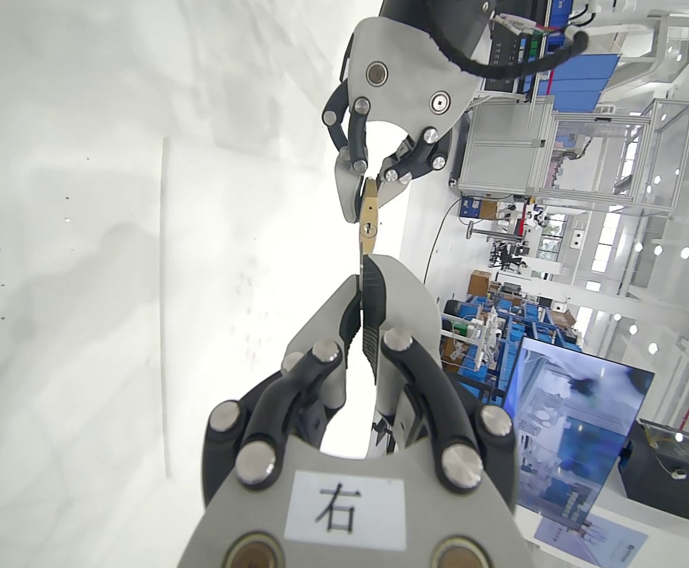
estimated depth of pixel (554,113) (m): 2.46
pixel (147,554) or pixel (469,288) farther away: pixel (469,288)
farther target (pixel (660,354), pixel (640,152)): pixel (660,354)
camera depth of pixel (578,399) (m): 1.80
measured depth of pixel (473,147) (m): 2.83
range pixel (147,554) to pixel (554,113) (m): 3.66
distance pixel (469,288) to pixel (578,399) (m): 3.94
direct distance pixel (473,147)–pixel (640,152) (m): 1.50
